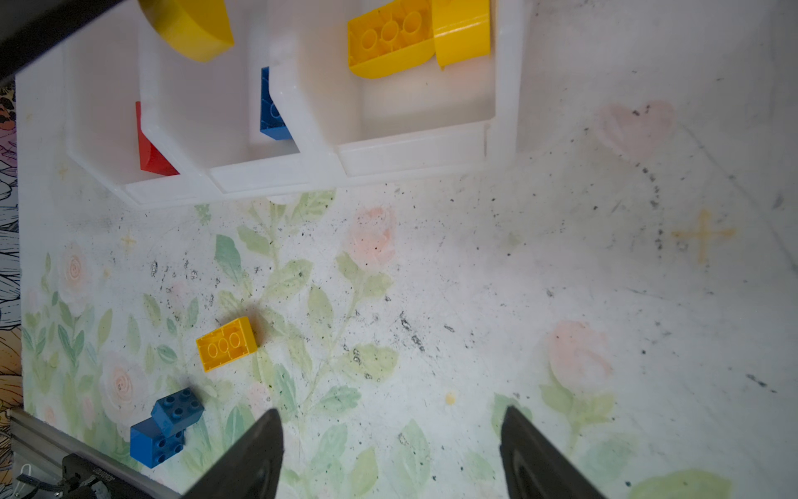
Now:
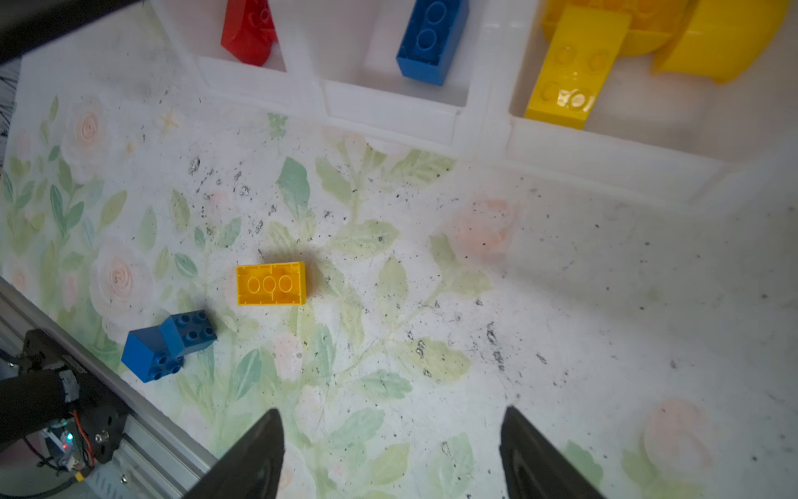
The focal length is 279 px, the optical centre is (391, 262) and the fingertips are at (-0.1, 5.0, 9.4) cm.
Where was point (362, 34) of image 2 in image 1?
[238, 121]
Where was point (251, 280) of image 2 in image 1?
[210, 347]
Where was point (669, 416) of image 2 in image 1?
[563, 340]
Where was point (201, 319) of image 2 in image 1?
[186, 396]
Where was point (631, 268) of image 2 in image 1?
[489, 224]
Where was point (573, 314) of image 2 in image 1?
[460, 280]
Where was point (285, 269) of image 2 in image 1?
[232, 327]
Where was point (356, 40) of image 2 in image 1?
[234, 128]
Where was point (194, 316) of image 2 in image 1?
[179, 395]
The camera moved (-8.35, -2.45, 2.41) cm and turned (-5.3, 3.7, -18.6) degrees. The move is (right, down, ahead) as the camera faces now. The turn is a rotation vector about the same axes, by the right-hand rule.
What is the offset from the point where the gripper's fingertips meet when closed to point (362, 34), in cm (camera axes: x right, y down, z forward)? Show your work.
Same point in image 1: (238, 121)
Lens distortion: small
Without the rotation = (238, 121) rotated by (5.3, -3.7, 18.6) degrees = (267, 32)
Disparity in x = 267 - 362 = -95 px
Pixels from centre = 267 - 391 = -124 px
Depth = (focal length · move right - pixels from centre · move ahead) / disparity = (279 · (-8.35) - (-124) · 2.41) / (-95) = (-2329.65 - (-298.84)) / (-95) = -2030.81 / (-95) = 21.4 cm
Right of the camera ≈ -2.3 cm
Down from the camera ≈ -16.4 cm
Offset = (right, down, depth) - fingertips = (-2.3, -16.4, 21.4) - (-0.1, 5.0, 9.4) = (-2.2, -21.4, 12.0) cm
Between the fingers? no
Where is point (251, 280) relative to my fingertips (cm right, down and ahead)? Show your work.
Same point in image 1: (210, 347)
Lens distortion: small
Without the rotation = (210, 347) rotated by (5.3, -3.7, 18.6) degrees = (172, 257)
Disparity in x = 172 - 251 = -79 px
Pixels from centre = 172 - 391 = -219 px
Depth = (focal length · move right - pixels from centre · move ahead) / disparity = (279 · (-8.35) - (-219) · 2.41) / (-79) = (-2329.65 - (-527.79)) / (-79) = -1801.86 / (-79) = 22.8 cm
Right of the camera = (x - centre x) · depth / focal length = (251 - 391) · 22.8 / 279 = -11.4 cm
Down from the camera = (y - centre y) · depth / focal length = (280 - 262) · 22.8 / 279 = 1.5 cm
Offset = (right, down, depth) - fingertips = (-11.4, 1.5, 22.8) - (-0.1, 5.0, 9.4) = (-11.3, -3.5, 13.4) cm
Between the fingers? no
